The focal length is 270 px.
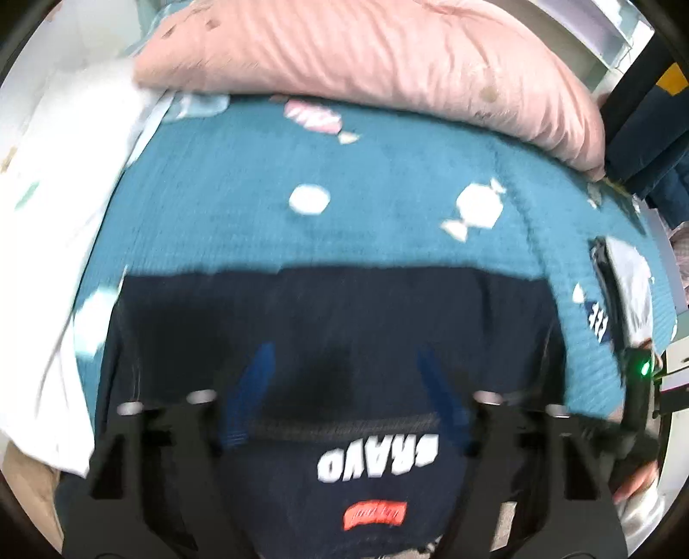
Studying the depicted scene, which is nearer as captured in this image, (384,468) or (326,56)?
(384,468)

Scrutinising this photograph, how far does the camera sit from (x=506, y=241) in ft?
1.020

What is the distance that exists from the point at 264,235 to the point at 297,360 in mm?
134

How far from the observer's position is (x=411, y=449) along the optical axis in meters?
0.176

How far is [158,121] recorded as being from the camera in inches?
11.11

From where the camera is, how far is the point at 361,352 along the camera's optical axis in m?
0.202

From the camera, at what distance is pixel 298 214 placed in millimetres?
276

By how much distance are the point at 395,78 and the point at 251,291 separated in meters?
0.346

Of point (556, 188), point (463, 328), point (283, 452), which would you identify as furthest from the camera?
point (556, 188)

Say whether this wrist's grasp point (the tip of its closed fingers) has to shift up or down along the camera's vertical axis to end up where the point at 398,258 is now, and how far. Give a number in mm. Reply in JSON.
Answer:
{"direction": "up", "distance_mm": 53}

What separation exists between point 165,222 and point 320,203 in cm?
18.3

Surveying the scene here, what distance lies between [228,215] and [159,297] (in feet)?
0.382

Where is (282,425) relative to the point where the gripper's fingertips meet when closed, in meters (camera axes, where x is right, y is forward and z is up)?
(-0.046, 0.039, -0.076)

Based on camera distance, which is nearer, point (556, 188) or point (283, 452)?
point (283, 452)

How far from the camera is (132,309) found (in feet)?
0.596

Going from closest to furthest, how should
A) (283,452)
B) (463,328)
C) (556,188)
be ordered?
(283,452)
(463,328)
(556,188)

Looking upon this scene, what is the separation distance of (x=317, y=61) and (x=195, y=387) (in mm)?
402

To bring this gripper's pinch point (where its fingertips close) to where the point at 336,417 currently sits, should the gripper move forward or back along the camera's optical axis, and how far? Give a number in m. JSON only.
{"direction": "forward", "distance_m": 0.048}

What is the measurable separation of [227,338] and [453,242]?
25.8 centimetres

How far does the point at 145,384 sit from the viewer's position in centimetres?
15.9

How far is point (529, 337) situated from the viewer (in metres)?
0.240

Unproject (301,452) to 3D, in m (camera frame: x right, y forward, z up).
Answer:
(-0.033, 0.163, -0.131)

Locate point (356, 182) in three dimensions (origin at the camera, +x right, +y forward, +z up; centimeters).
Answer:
(1.3, 30.7, 11.3)

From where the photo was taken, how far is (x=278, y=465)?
15.6 cm

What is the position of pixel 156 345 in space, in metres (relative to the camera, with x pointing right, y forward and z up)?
(-0.157, 0.174, -0.058)

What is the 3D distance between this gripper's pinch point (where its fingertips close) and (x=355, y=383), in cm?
7.7
